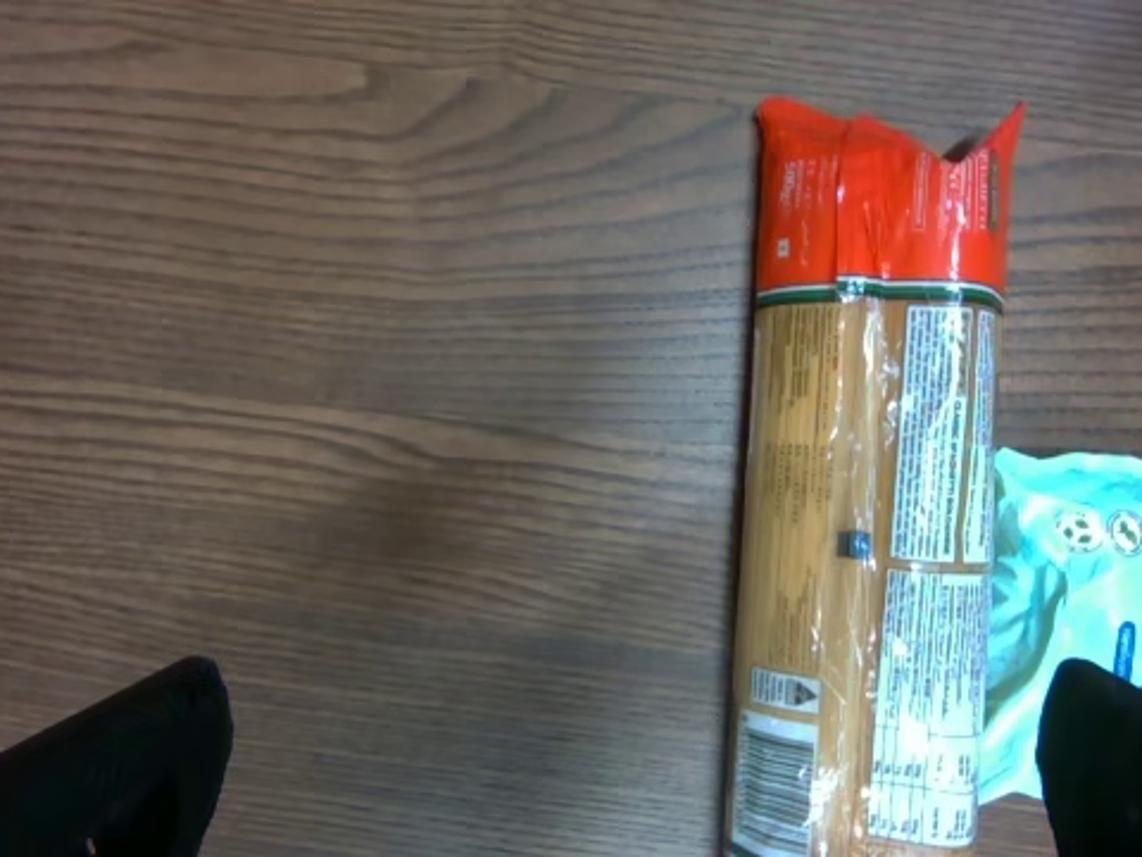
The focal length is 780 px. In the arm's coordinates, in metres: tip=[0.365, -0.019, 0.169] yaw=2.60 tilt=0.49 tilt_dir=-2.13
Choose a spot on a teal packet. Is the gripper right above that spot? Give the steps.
Teal packet: at (1097, 560)
Going straight down, the gripper lands at: (615, 541)
Error right in the image ≈ 0.153 m
Error up in the image ≈ -0.002 m
Image right, in the arm's axes = (cos(yaw), sin(yaw)) = (cos(2.60), sin(2.60)) = (-0.857, 0.516)
Image up, in the arm's axes = (-sin(yaw), cos(yaw)) = (-0.516, -0.857)
Move = error right × image right + error up × image up = 0.153 × (-0.857, 0.516) + (-0.002) × (-0.516, -0.857) = (-0.130, 0.081) m
Goal = tip + move = (0.365, -0.019) + (-0.130, 0.081) = (0.235, 0.062) m
Distance to move = √((-0.130)² + 0.081²) = 0.153 m
Lined up (within 0.02 m)? 0.153 ≥ 0.02, so no
